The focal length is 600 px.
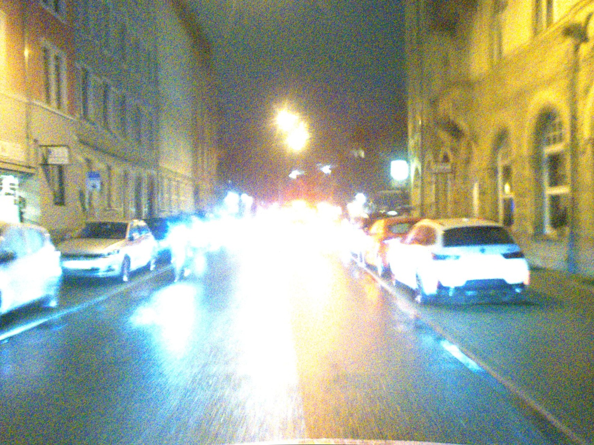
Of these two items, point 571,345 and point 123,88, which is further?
point 123,88

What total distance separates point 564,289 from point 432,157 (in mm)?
16482

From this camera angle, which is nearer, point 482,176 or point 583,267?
point 583,267

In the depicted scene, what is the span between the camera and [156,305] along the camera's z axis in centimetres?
1108

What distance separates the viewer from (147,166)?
117ft

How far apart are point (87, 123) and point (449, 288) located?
20.1m

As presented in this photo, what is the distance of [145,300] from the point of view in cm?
1174

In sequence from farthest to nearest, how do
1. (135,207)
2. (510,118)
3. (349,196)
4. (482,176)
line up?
(349,196), (135,207), (482,176), (510,118)

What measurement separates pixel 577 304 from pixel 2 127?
16.7 metres

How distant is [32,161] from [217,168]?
44.4 meters

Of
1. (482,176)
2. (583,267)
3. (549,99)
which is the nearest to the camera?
(583,267)

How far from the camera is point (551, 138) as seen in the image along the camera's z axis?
48.8 ft

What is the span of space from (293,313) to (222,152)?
56.6 metres

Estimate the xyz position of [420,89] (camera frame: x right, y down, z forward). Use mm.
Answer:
(6018, -6209, 29035)

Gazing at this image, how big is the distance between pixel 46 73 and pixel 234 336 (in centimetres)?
1692

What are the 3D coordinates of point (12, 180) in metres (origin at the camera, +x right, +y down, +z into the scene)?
(-8.99, -1.27, 19.27)

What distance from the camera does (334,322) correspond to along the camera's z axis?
358 inches

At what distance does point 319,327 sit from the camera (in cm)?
860

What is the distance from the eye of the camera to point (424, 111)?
28388 mm

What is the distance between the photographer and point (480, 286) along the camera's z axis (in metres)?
9.86

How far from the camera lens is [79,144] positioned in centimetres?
2426

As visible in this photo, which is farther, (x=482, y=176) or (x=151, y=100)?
(x=151, y=100)

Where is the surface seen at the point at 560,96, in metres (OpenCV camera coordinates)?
(5.99, -2.74, 13.45)
